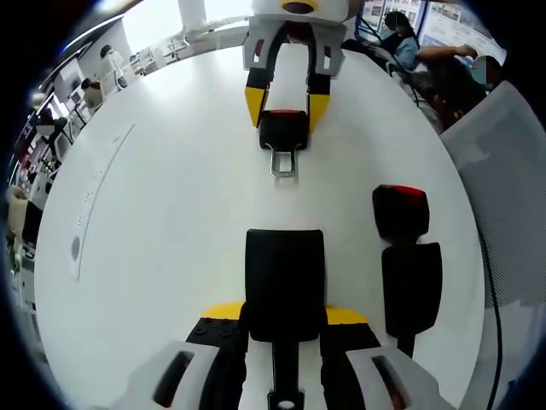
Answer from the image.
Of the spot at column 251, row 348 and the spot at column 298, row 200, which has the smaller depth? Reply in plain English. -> The nearer one is the spot at column 251, row 348.
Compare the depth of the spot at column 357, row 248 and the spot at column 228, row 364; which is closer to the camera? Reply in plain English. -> The spot at column 228, row 364 is nearer.
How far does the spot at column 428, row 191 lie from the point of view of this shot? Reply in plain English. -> It's 162 millimetres away.
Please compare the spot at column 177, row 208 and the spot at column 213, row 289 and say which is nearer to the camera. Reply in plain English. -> The spot at column 213, row 289, it seems.
